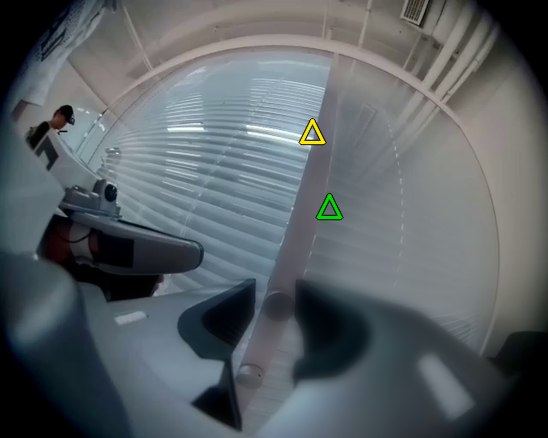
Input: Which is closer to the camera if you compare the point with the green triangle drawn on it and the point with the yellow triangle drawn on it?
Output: point with the green triangle drawn on it
